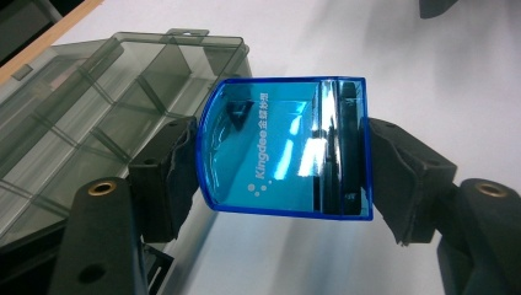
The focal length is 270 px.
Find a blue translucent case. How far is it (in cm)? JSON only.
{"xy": [284, 151], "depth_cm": 9.5}
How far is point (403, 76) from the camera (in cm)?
19.4
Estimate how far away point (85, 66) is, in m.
0.214
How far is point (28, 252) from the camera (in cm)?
6.3
